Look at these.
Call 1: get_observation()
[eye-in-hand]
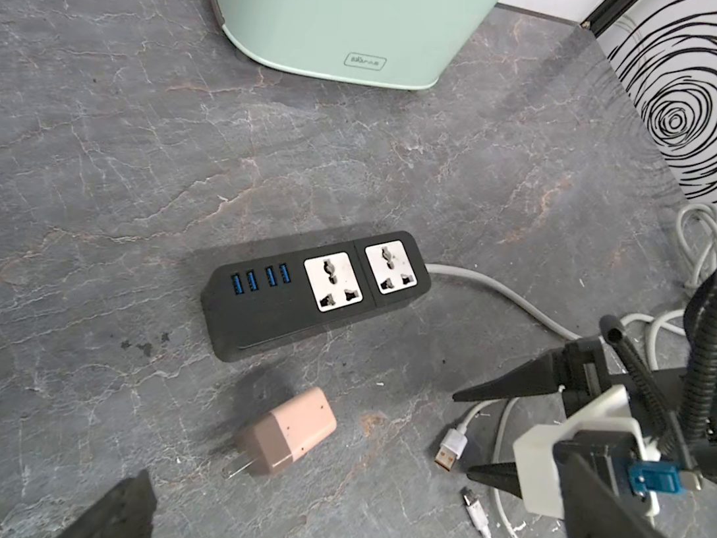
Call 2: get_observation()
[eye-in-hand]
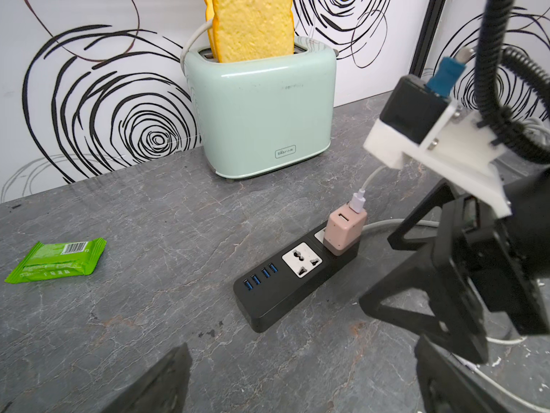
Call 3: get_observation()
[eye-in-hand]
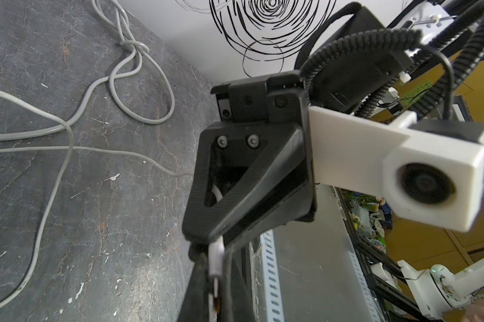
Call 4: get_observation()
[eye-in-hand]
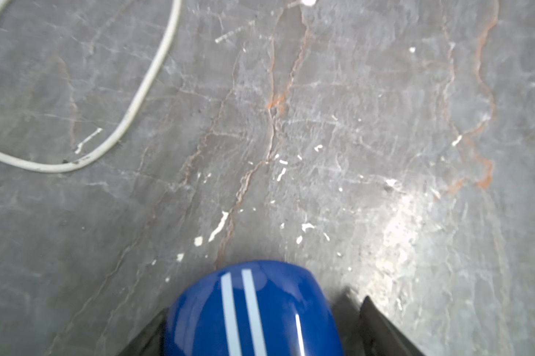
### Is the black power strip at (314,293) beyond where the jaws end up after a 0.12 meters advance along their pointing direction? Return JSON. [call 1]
{"answer": true}

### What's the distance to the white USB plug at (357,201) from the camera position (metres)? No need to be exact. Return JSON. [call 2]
{"answer_m": 0.25}

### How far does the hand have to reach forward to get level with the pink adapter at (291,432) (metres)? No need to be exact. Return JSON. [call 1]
{"answer_m": 0.10}

